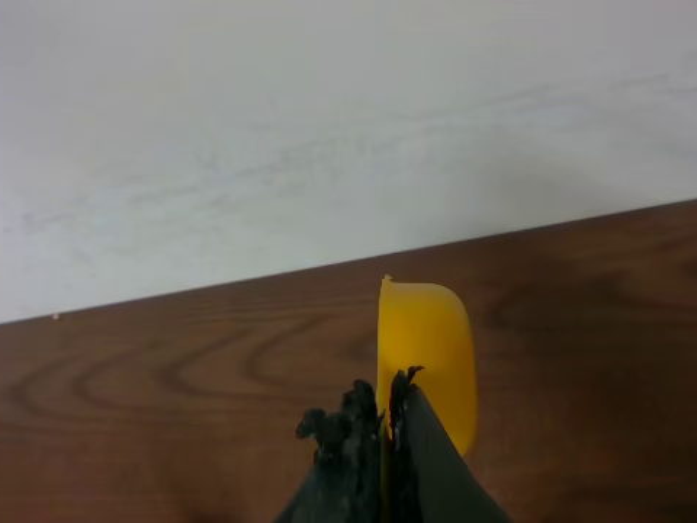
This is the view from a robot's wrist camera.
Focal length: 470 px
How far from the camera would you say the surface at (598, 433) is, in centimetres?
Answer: The camera is 33.4 cm from the surface at (598, 433).
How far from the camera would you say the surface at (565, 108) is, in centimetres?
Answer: The camera is 36.3 cm from the surface at (565, 108).
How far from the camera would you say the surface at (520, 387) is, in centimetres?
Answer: The camera is 37.2 cm from the surface at (520, 387).
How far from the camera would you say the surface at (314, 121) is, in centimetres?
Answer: The camera is 37.8 cm from the surface at (314, 121).
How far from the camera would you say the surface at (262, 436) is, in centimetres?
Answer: The camera is 41.7 cm from the surface at (262, 436).
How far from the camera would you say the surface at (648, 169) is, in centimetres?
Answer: The camera is 40.4 cm from the surface at (648, 169).
